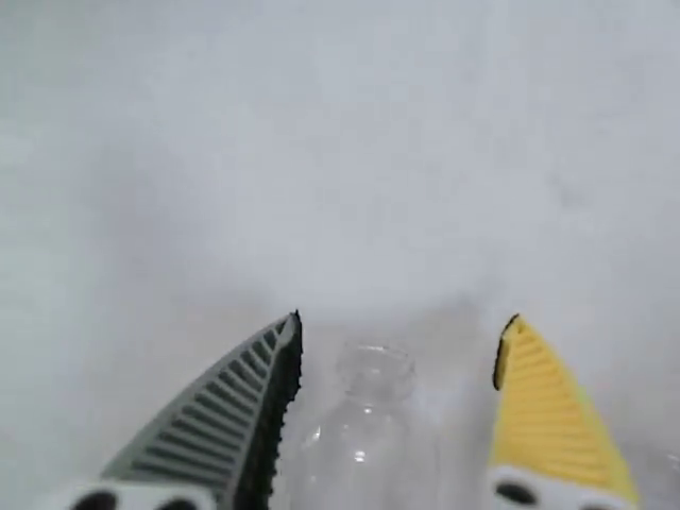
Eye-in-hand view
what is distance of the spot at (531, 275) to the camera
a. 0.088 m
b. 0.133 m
b.
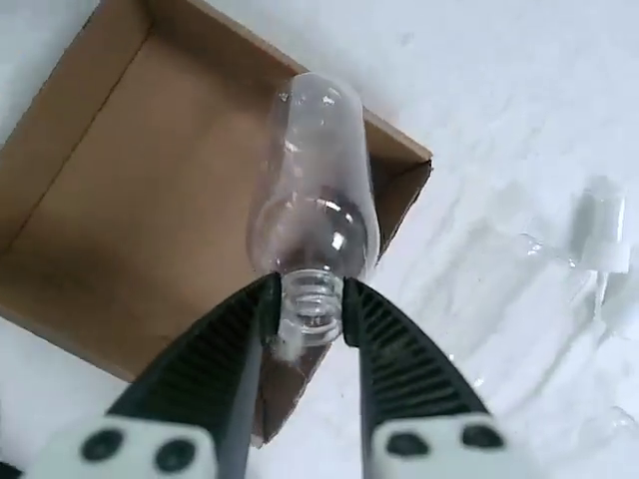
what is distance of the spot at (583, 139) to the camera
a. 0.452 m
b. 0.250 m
b.
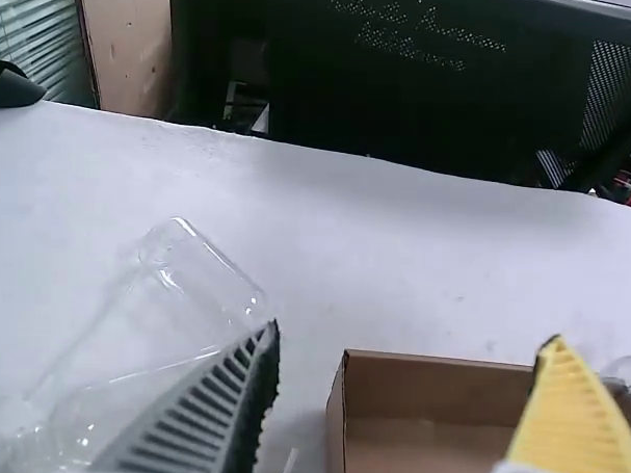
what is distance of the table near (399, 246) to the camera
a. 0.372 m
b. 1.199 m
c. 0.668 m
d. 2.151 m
a.
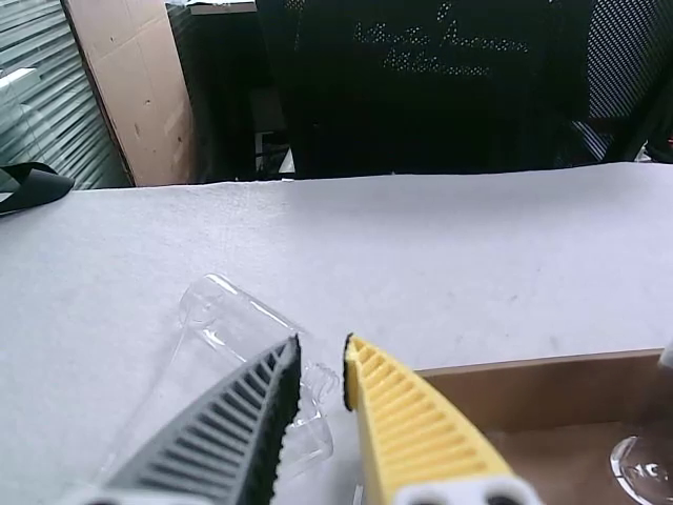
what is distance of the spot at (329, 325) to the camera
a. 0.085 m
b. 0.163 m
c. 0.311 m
c.
